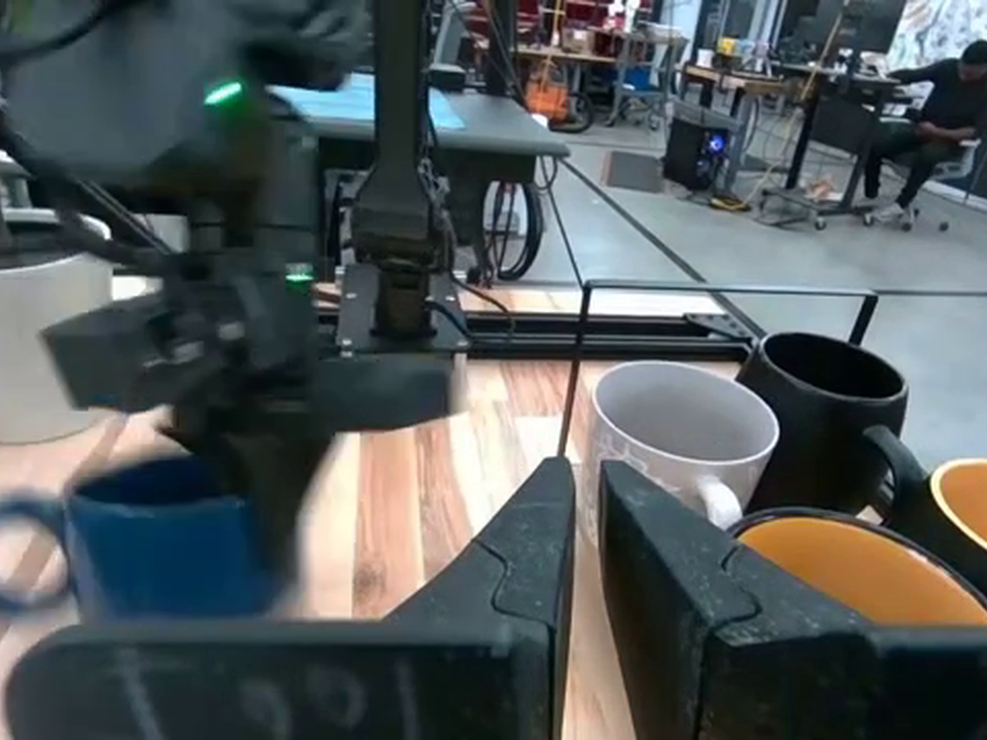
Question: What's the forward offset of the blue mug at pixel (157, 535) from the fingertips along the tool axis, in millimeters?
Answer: 142 millimeters

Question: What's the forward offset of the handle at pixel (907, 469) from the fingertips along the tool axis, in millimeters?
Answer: 199 millimeters

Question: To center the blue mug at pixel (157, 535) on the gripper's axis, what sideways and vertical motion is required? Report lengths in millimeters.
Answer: Left 167 millimeters; down 107 millimeters

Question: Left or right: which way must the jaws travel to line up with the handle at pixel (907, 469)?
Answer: Right

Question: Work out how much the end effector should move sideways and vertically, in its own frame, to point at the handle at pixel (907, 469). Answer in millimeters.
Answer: Right 181 millimeters; down 107 millimeters

